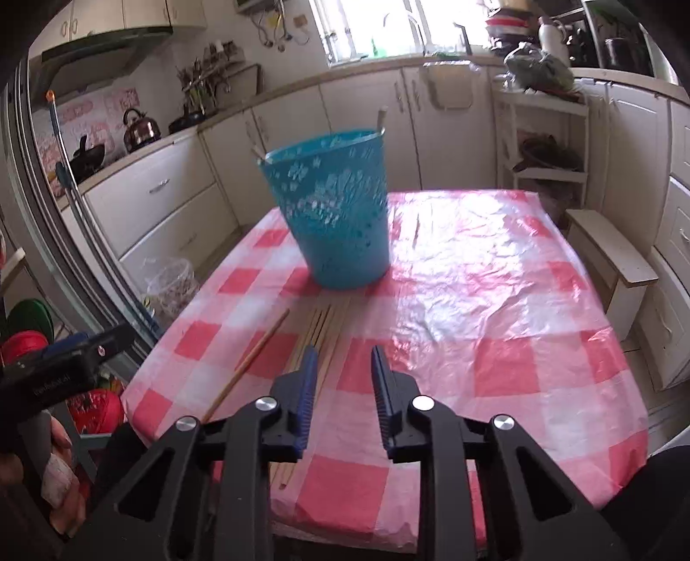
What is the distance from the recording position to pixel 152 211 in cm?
94.8

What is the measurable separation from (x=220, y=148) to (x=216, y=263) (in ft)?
2.156

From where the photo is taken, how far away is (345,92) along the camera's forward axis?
90.7cm

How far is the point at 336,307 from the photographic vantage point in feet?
0.920

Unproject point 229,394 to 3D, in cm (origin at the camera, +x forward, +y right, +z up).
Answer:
(21.6, -10.7, -9.8)

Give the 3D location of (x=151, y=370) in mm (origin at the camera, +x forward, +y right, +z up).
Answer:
(250, -238, -100)

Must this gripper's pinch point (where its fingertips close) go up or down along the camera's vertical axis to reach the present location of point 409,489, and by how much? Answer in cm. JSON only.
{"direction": "down", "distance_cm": 8.8}

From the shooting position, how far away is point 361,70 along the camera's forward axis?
2.703ft

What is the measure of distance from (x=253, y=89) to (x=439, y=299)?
5.879ft

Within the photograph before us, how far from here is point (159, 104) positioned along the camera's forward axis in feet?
3.900

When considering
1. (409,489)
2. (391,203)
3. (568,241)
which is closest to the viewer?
(409,489)

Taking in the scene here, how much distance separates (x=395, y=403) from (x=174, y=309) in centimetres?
101.5

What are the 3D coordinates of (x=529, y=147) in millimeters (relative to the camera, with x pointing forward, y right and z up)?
(756, 739, 566)

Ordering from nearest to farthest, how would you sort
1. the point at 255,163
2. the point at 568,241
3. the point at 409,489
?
the point at 409,489 → the point at 568,241 → the point at 255,163

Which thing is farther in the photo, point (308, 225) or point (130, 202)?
point (130, 202)

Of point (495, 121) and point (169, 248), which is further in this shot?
point (169, 248)

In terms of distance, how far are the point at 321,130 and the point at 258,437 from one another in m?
1.253

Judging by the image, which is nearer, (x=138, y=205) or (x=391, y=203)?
(x=391, y=203)

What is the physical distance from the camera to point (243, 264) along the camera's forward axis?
1.302 ft

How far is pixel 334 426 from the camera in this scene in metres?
0.178

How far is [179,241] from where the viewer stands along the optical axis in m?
1.119

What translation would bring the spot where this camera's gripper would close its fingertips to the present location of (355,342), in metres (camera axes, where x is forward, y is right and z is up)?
(0.109, 0.009, -0.012)

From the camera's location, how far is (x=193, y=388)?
0.745 ft

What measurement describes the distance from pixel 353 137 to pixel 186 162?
1.289 m

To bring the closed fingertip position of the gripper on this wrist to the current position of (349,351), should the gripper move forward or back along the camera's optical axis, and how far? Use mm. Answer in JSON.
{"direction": "forward", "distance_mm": 102}

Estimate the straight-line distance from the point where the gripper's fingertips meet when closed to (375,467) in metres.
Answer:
0.085

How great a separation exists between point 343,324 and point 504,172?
105.7cm
